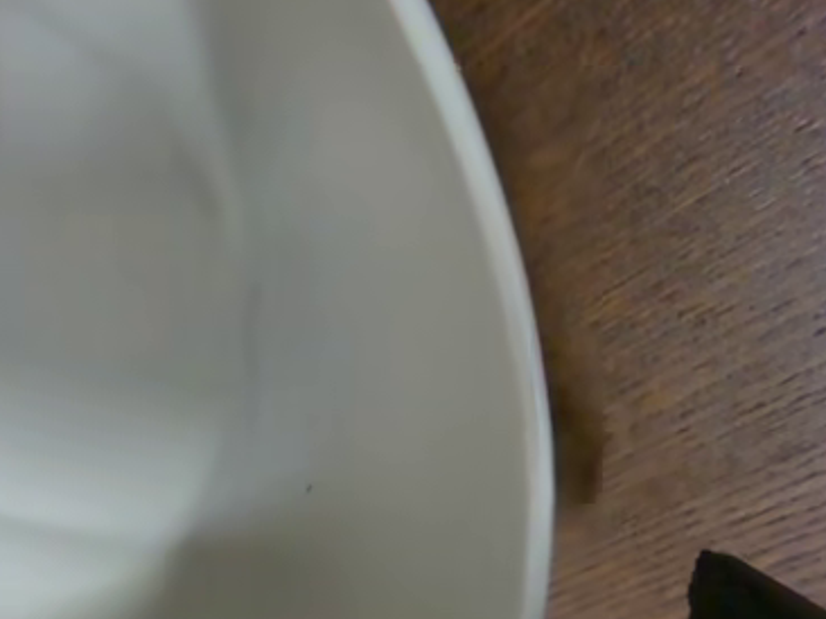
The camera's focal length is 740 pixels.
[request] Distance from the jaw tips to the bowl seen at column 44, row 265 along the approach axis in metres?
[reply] roughly 0.046 metres
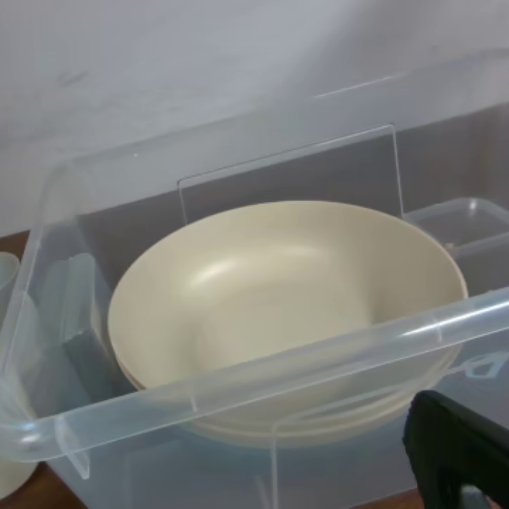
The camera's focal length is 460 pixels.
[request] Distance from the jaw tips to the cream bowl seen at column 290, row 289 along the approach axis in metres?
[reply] roughly 0.222 metres
